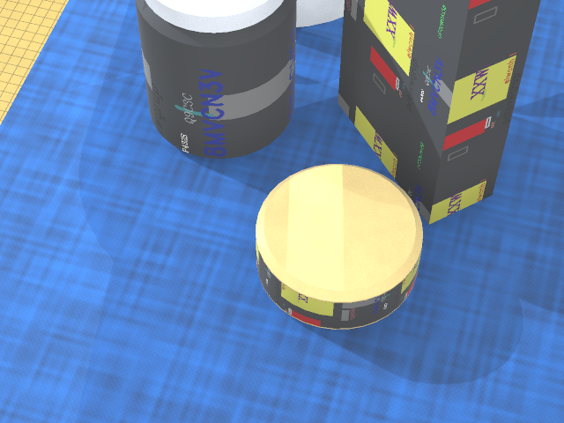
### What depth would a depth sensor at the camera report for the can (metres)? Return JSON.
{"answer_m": 0.609}

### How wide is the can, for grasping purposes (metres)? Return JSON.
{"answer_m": 0.083}

